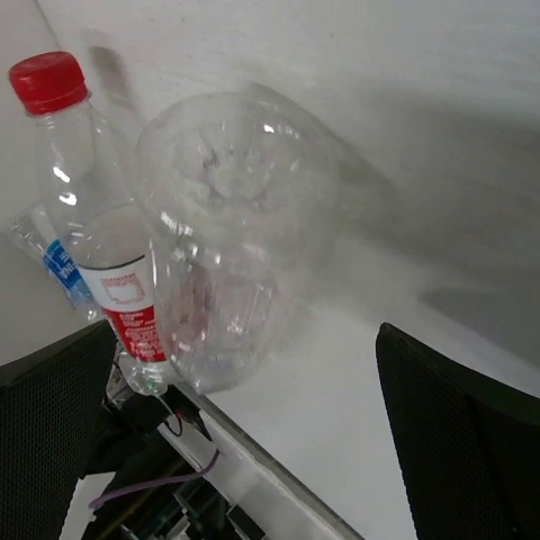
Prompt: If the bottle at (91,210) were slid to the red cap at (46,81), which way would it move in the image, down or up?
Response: Up

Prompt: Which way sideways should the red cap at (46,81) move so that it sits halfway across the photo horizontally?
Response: Right

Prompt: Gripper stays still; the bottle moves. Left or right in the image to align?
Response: Right

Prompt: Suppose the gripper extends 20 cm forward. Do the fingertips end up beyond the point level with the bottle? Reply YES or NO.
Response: YES

